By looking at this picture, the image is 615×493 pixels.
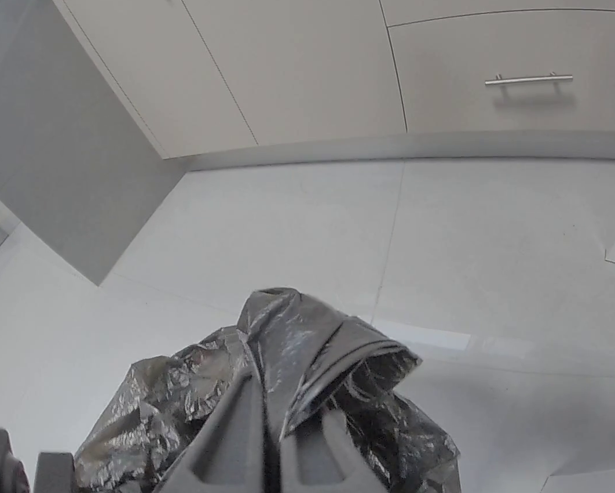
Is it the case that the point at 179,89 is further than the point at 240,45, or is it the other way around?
the point at 179,89

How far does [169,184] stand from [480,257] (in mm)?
954

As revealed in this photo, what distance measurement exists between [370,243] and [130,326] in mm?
589

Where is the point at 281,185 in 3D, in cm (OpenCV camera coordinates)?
(-6.8, -16.3, 79.8)

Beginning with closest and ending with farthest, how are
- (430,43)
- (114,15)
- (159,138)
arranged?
(430,43) < (114,15) < (159,138)

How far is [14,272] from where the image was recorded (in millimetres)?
1071

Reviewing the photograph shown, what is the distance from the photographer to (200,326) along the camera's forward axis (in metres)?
0.589

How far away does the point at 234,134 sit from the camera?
0.742 m

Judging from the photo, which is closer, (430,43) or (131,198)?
(430,43)

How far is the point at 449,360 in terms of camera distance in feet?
1.378

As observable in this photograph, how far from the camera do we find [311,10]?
0.432m

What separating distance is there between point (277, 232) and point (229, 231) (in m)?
0.141

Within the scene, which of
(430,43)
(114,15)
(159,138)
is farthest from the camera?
(159,138)

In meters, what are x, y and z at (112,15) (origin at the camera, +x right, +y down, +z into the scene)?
(-0.464, -0.558, 0.503)

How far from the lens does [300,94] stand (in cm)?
58.7

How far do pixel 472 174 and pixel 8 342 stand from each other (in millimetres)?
1528

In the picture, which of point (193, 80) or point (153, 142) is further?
point (153, 142)

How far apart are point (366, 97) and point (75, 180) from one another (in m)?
0.783

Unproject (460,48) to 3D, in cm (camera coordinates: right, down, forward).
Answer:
(26.6, -31.7, 41.4)

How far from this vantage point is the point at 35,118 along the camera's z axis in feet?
1.749

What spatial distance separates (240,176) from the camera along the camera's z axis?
0.892m

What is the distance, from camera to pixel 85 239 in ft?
2.361

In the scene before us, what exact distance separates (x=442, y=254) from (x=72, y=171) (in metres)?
0.921
